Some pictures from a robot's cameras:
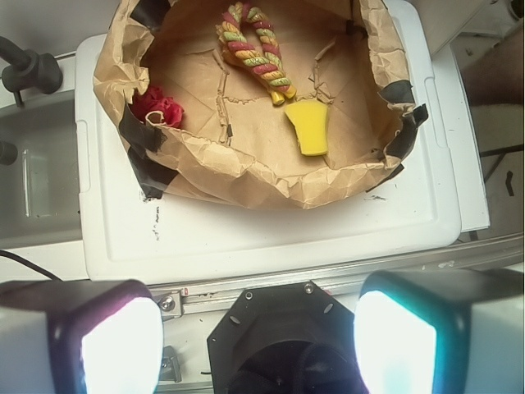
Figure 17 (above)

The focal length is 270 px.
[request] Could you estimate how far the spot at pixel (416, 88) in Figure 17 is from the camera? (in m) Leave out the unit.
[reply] 0.335
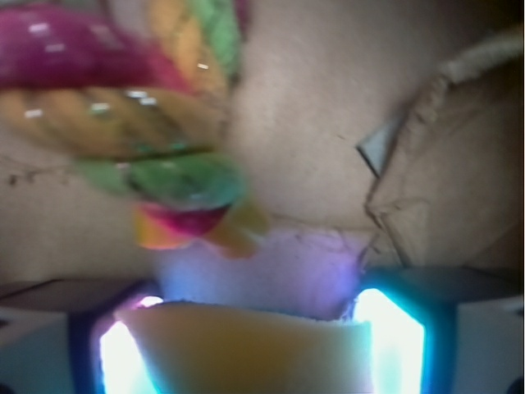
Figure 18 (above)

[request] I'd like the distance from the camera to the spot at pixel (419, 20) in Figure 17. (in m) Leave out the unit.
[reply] 0.342
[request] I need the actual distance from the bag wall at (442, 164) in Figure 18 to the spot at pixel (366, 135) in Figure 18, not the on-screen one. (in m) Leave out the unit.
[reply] 0.025
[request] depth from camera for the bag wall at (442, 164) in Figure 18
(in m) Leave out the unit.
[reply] 0.078
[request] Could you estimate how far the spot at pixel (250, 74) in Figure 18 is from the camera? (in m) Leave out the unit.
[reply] 0.074
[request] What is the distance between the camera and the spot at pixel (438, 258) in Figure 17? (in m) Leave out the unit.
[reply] 0.327
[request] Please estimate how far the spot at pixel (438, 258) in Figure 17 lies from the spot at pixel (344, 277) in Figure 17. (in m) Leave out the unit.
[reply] 0.125
